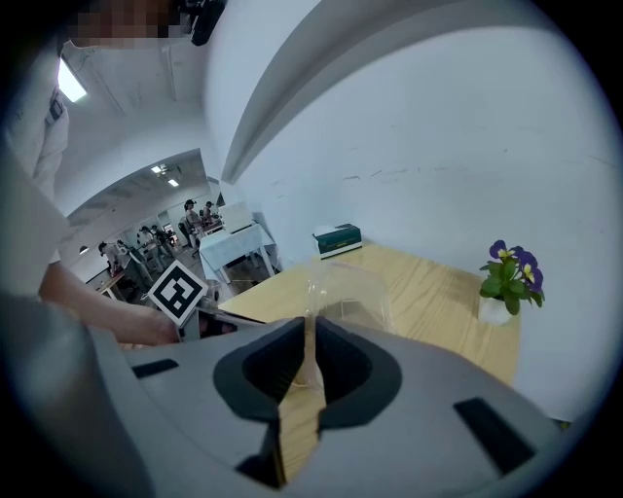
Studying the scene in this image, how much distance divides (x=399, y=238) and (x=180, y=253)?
5.44 meters

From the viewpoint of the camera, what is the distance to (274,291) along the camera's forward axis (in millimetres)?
413

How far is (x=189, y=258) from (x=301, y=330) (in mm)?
4894

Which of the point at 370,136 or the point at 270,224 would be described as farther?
the point at 270,224

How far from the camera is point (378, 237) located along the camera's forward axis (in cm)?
50.8

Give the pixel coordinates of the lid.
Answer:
(346,291)

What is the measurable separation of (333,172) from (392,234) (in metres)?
0.33

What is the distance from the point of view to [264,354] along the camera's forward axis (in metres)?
0.06

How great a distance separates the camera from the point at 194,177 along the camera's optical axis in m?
3.42

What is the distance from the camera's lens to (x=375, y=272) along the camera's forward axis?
0.38m

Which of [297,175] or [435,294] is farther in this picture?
[297,175]

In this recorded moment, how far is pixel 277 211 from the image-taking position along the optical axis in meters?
1.12

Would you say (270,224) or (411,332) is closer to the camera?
(411,332)

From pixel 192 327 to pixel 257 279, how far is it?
74.63 inches

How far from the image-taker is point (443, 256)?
336 mm

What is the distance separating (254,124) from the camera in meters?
0.75

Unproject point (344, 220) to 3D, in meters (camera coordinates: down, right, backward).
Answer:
(-0.113, 0.141, -0.613)

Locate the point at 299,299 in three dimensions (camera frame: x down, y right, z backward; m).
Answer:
(0.134, -0.030, -0.364)
